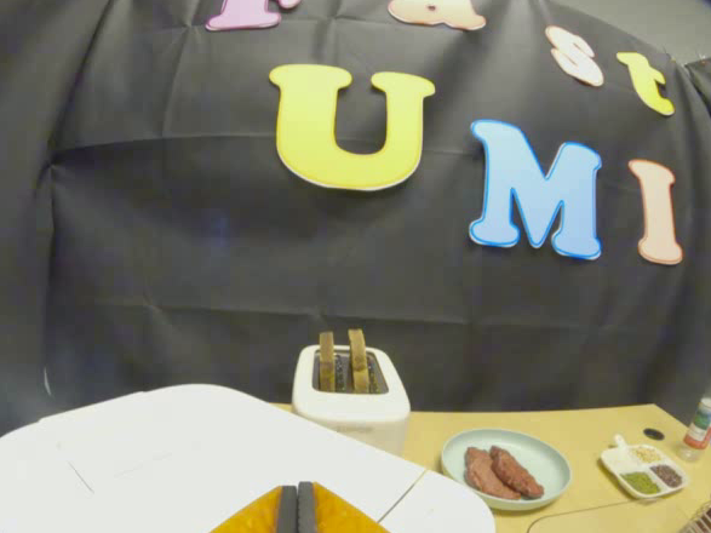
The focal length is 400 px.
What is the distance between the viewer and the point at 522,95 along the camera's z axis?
819mm

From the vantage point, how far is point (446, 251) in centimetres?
79.5

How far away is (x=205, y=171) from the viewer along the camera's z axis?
76.7 cm

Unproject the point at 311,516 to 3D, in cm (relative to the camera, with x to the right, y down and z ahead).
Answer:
(-1.1, 9.6, 10.6)

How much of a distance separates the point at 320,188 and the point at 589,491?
799 millimetres

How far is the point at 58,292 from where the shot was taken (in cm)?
72.5

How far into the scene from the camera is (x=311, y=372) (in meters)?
0.491

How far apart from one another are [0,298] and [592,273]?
4.450 feet

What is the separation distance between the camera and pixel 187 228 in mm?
757

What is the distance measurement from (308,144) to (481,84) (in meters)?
0.465

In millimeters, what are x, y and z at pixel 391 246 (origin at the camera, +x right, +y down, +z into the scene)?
(75, -47, 788)

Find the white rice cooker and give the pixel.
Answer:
(191, 473)

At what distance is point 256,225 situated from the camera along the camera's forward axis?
2.517 feet

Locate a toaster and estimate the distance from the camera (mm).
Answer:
(349, 394), 440 mm

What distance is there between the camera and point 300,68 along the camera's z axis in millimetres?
795

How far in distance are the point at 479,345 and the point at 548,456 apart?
1.053 ft
